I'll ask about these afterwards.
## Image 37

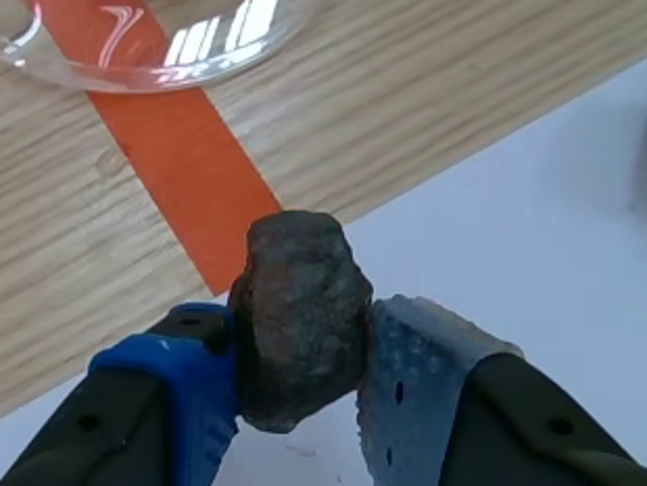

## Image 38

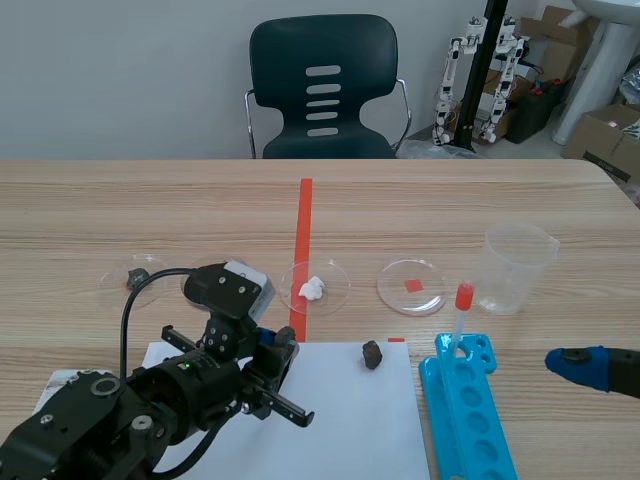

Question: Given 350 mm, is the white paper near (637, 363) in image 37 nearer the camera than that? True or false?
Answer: True.

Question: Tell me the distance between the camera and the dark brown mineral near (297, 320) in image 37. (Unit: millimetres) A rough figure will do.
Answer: 120

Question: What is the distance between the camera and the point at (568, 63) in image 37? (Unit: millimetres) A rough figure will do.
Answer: 179

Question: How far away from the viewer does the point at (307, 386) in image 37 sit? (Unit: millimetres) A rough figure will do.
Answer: 127

